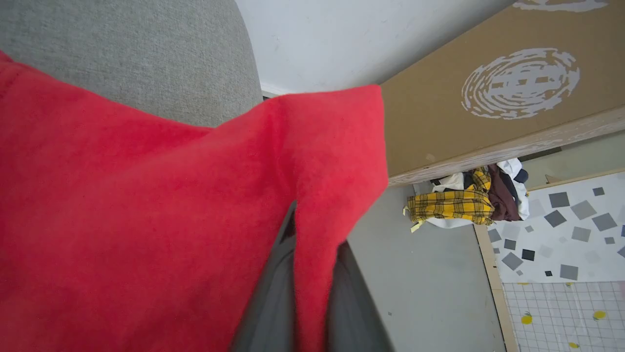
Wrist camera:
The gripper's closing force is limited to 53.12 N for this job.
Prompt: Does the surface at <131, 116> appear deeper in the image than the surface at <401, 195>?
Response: no

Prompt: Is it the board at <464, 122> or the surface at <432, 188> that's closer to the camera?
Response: board at <464, 122>

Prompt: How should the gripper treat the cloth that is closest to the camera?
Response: Hold it firmly but gently, and lift it slowly so it doesn't snag or drag.

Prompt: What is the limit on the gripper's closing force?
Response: The closing force is limited to 53.12 N.

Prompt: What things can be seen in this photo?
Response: There is a red cloth, dark gripper fingers, a grey fabric surface, a brown panel with a white scribbly oval, a pile of clothes with a yellow plaid piece, and a white surface with grey squares.

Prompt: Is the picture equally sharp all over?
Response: No, the gripper fingers at the bottom edge look blurry while things further away are clearer.

